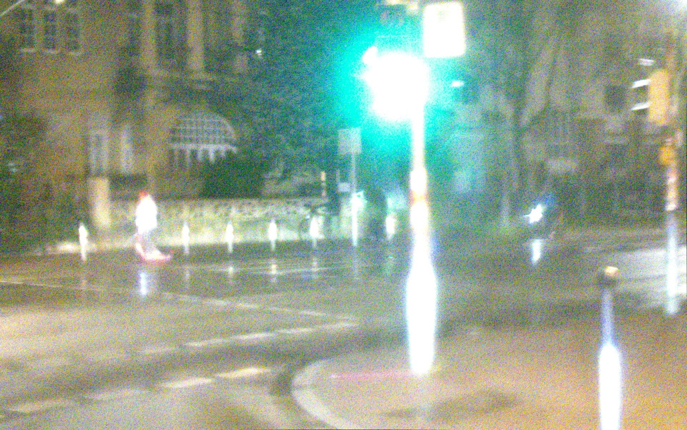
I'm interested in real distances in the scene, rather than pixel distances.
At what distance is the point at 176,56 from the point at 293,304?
27.0m

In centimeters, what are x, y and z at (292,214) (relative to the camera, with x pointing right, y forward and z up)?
(-153, 3862, -11)

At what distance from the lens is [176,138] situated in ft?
132

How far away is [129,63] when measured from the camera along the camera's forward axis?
4143 cm

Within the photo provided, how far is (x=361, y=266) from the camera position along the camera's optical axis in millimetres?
10406

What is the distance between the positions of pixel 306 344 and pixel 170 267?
1791 centimetres

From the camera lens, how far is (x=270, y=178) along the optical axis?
41.8 metres

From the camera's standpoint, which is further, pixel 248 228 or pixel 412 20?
pixel 248 228

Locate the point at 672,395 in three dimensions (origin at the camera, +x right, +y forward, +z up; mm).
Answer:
(2356, 8726, -1305)

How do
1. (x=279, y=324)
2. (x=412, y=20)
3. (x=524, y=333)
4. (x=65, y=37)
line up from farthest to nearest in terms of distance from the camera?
(x=65, y=37) > (x=279, y=324) > (x=524, y=333) > (x=412, y=20)

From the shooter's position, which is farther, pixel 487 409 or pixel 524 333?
pixel 524 333

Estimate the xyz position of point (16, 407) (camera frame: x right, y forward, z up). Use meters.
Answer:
(-2.48, 9.36, -1.49)

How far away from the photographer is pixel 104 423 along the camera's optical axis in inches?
336

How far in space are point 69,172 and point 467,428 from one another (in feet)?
90.2

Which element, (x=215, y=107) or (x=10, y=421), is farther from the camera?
(x=215, y=107)

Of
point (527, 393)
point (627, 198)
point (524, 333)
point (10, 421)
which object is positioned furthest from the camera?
point (627, 198)

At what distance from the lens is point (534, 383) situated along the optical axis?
31.9 ft

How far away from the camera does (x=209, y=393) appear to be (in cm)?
970

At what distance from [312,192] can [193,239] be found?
48.1 feet

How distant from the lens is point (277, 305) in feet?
58.0

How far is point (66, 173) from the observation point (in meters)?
39.8

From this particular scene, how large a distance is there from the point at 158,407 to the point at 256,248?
28.3 meters

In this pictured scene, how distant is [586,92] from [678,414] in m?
54.3
